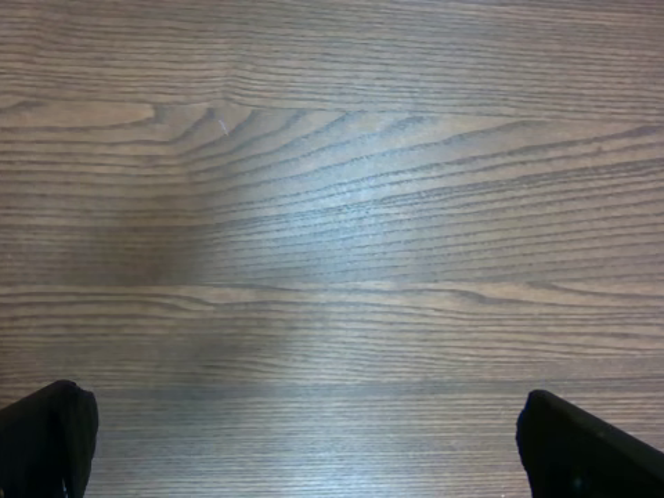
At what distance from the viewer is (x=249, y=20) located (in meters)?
0.302

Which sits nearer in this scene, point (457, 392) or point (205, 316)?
point (205, 316)

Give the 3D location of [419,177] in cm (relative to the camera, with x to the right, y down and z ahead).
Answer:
(6.2, -5.1, 32.5)

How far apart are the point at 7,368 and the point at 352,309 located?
0.236m

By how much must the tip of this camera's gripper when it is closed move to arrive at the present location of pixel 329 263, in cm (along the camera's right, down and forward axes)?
(0.5, -2.4, 22.1)

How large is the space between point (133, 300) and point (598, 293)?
0.340 meters

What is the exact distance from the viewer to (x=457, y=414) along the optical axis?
1.103 feet

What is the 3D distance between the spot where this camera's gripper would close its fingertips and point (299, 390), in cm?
23.2

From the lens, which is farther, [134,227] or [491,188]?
[491,188]

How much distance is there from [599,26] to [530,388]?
27.4cm

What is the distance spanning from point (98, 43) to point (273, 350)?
23.7cm

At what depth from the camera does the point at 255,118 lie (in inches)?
11.99

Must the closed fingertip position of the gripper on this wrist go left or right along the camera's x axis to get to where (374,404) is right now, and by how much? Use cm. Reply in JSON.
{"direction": "right", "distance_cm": 3.7}

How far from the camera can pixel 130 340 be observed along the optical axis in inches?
11.66

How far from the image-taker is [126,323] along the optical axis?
29.5cm

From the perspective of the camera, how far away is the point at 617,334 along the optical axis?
355mm

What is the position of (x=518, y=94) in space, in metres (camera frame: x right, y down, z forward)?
(0.135, -0.112, 0.335)

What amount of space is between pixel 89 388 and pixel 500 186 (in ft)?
1.056

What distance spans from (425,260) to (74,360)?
0.252 m

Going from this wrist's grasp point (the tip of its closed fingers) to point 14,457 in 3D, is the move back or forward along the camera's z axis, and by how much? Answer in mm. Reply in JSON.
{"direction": "back", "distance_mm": 26}

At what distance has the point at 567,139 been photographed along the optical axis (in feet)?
1.124

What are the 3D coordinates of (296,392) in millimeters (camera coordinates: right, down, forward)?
(-25, 101, 316)

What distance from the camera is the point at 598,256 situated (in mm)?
350

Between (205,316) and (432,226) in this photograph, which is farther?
(432,226)

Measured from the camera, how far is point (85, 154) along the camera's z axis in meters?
0.287
